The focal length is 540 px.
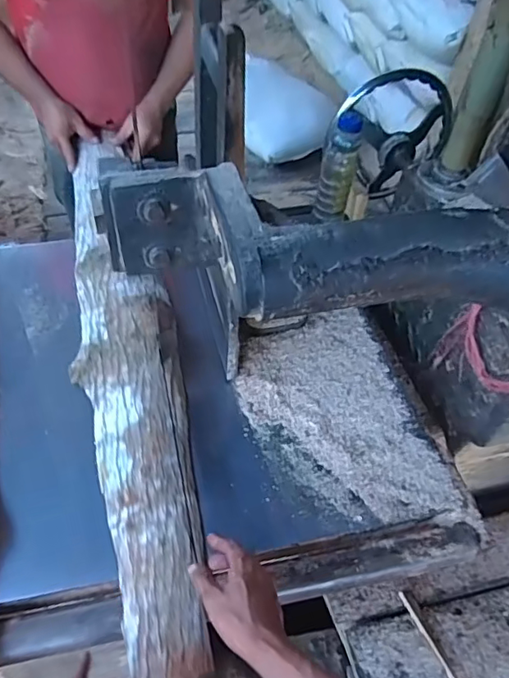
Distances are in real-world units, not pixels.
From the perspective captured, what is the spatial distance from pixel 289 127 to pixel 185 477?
7.187 feet

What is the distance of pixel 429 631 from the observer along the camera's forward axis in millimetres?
807

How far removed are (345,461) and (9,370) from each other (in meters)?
0.51

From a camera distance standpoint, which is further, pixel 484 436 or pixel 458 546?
pixel 484 436

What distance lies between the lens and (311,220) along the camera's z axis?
3.580 ft

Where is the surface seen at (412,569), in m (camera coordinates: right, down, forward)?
(0.196, 0.286, 0.659)

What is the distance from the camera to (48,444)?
722 millimetres

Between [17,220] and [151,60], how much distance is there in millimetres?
1388

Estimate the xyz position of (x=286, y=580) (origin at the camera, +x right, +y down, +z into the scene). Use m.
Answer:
(0.038, 0.290, 0.630)

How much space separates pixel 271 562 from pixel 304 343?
0.36m

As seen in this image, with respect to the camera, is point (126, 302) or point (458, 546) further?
point (126, 302)

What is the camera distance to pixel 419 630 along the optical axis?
0.81 m

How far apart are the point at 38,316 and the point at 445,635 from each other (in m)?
0.81

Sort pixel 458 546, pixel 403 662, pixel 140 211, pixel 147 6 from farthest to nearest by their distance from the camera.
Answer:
pixel 147 6 → pixel 403 662 → pixel 458 546 → pixel 140 211

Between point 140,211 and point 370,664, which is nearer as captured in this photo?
point 140,211

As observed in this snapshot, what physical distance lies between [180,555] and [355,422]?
12.31 inches

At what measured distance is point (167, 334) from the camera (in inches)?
33.47

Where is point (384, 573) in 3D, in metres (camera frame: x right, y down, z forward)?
(0.160, 0.289, 0.652)

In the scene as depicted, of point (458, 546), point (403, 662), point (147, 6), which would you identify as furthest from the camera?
point (147, 6)

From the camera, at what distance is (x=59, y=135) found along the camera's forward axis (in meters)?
1.18

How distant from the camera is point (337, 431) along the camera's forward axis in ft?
2.52

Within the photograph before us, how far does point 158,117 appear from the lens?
122.6 cm

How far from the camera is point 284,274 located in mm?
377
